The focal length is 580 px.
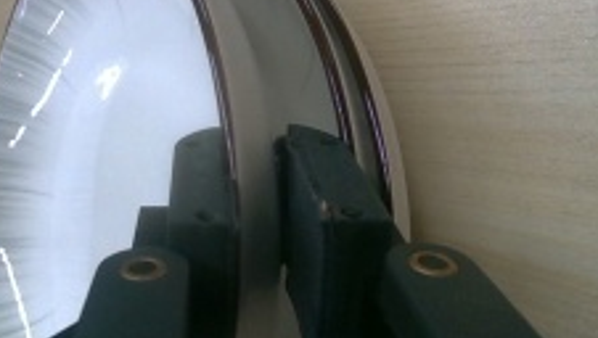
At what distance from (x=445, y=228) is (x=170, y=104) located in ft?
0.342

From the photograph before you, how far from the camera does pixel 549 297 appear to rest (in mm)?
120

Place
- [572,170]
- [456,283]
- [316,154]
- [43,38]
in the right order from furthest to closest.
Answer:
[43,38]
[572,170]
[316,154]
[456,283]

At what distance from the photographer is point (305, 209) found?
82 mm

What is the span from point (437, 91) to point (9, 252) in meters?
0.182

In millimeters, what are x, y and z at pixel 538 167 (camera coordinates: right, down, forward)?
(46, -1, 122)

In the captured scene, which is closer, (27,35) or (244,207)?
(244,207)

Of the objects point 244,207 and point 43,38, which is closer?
point 244,207

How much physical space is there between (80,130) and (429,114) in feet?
0.461

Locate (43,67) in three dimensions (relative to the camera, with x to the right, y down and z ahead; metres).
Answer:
(-0.101, -0.040, 0.214)

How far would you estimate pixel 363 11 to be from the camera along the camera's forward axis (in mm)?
154

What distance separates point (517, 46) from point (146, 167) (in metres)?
0.131

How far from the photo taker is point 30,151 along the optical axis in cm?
22.5

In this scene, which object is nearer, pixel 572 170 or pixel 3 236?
pixel 572 170

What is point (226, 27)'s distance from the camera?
10.1 cm

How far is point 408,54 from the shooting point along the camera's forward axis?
144mm

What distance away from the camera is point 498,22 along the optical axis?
0.128 m

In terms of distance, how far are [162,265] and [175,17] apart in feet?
0.458

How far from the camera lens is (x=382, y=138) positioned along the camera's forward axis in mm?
95

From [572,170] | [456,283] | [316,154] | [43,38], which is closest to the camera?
[456,283]

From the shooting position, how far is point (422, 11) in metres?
0.141

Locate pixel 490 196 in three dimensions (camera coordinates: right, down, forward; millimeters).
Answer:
(39, 6, 129)

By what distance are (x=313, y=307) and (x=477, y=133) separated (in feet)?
0.225
